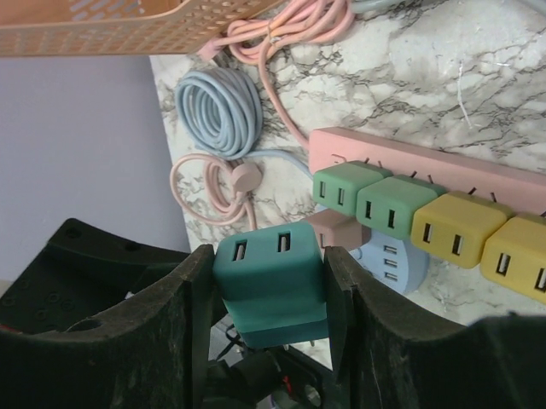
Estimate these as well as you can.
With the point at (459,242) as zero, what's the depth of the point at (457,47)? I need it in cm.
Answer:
~4.3 cm
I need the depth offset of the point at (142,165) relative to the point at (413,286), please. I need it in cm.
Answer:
~40.0 cm
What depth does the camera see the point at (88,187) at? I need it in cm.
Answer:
~64.6 cm
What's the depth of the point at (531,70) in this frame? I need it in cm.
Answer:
~20.7 cm
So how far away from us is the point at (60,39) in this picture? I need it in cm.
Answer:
~37.4 cm
